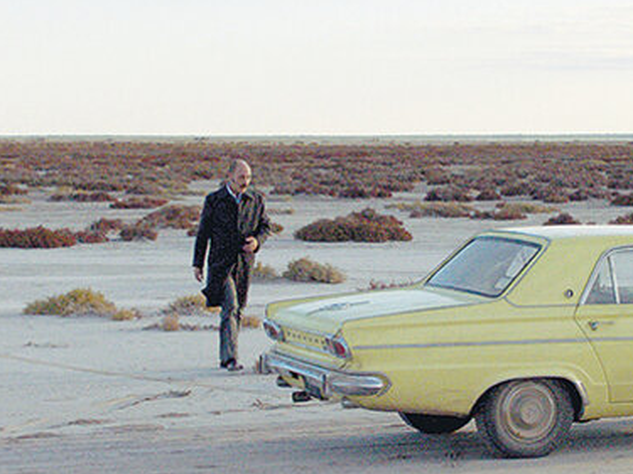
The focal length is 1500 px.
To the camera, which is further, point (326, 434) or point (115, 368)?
point (115, 368)

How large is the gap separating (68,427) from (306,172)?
207ft

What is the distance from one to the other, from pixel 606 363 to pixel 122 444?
3.44 metres

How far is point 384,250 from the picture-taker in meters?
29.2

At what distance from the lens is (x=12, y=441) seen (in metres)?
10.8

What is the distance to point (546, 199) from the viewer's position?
47783 millimetres

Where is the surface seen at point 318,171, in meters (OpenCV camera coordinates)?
(0.10, -3.33, 76.36)

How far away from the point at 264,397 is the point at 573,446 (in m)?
3.28

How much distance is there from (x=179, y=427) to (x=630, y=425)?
11.1 ft

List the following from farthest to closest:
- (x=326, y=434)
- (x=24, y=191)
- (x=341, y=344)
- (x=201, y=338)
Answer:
(x=24, y=191) > (x=201, y=338) > (x=326, y=434) > (x=341, y=344)

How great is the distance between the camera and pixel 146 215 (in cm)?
4036

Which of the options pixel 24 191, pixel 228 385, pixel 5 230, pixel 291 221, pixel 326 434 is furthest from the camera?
pixel 24 191

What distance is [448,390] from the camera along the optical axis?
937 cm

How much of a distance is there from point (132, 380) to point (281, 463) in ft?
13.6

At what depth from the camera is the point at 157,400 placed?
1263cm

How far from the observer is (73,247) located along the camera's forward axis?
101 ft

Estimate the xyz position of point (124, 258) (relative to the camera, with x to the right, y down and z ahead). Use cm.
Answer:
(-352, 40, 2781)

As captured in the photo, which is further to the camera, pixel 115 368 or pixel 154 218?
pixel 154 218

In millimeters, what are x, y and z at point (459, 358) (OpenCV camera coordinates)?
(898, 761, 9368)

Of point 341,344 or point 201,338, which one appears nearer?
point 341,344

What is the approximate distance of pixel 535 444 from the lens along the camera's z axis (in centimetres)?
967

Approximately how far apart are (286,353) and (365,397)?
110 centimetres

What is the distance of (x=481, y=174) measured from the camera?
70479mm
